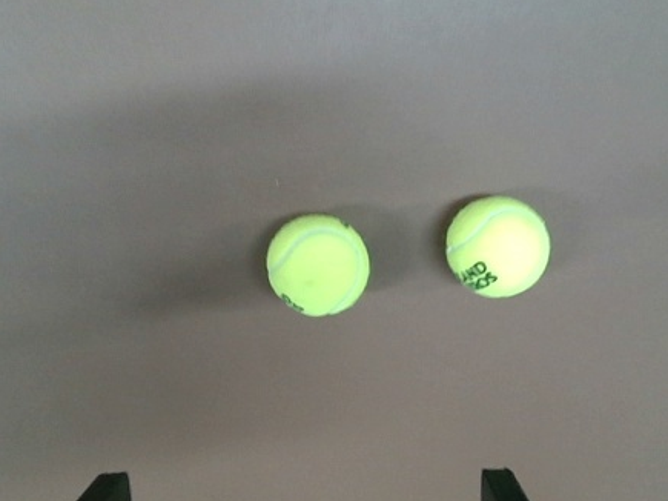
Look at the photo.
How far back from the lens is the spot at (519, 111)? I'd say 398 mm.
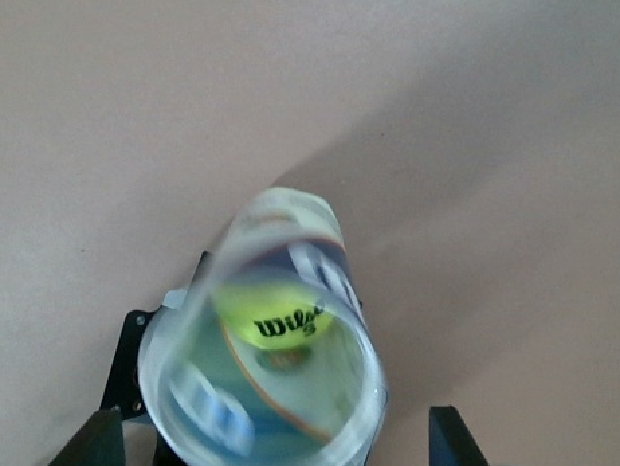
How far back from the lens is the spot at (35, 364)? I'd say 383 mm.
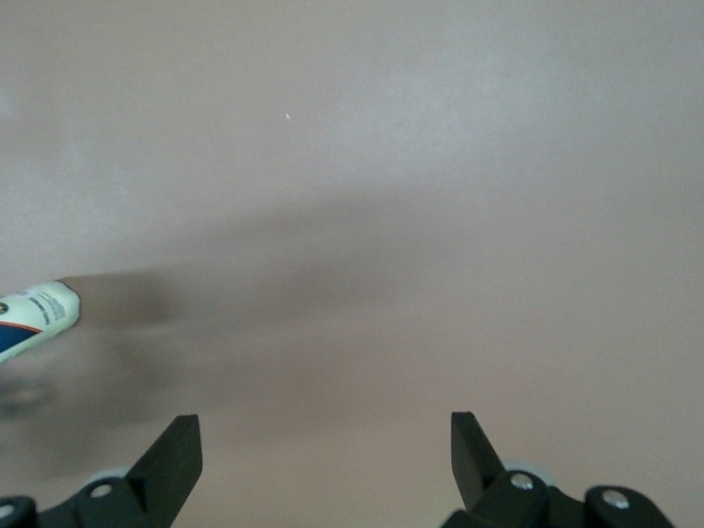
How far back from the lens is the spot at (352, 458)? I'd say 644 mm.
